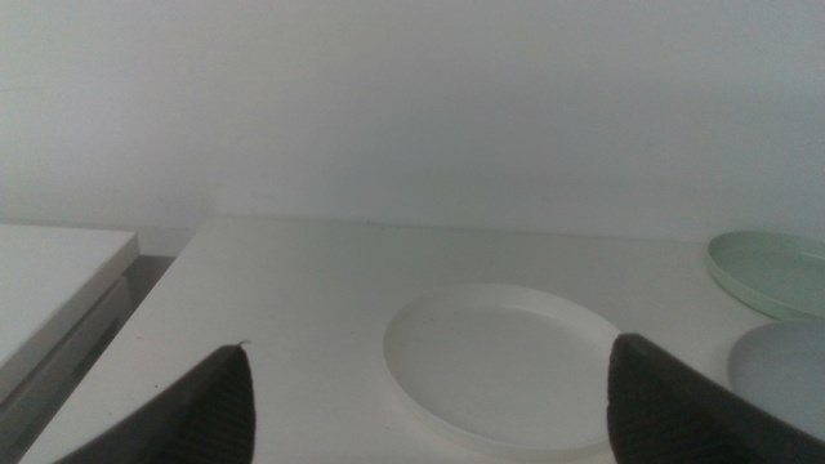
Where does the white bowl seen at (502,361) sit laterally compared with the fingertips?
Right by 0.064 m.
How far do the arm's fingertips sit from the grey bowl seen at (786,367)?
About 0.447 m.
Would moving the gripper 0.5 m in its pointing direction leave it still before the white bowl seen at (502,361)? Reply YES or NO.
NO.
